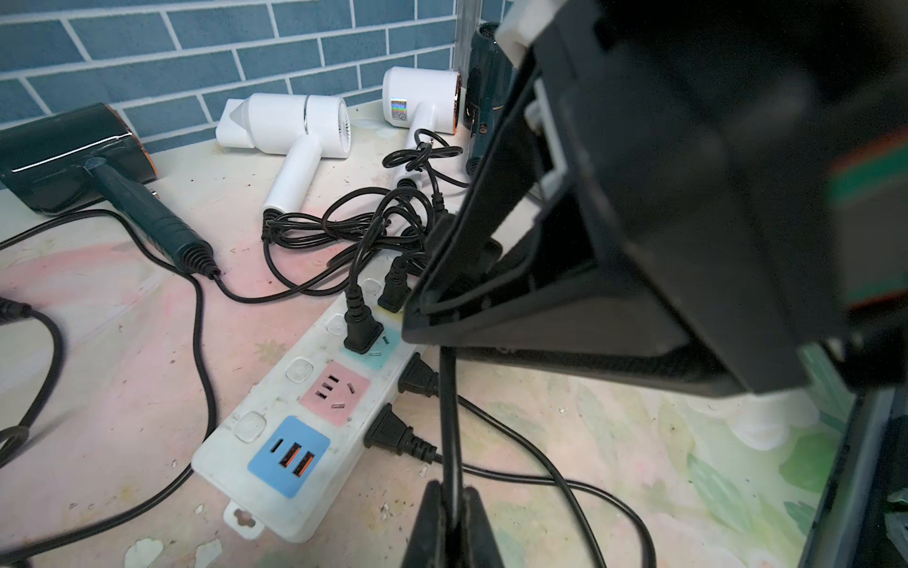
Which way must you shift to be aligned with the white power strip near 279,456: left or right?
From what I can see, left.
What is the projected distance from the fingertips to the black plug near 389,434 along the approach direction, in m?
Roughly 0.08 m ahead of the tips.
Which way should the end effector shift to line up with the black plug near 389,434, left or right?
From what I can see, left.
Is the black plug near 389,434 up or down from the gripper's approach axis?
Move the gripper down.
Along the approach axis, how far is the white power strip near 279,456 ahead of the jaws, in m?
The white power strip near 279,456 is 0.06 m ahead.
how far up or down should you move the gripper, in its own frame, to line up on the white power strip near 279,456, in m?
The gripper should go 0.06 m down.
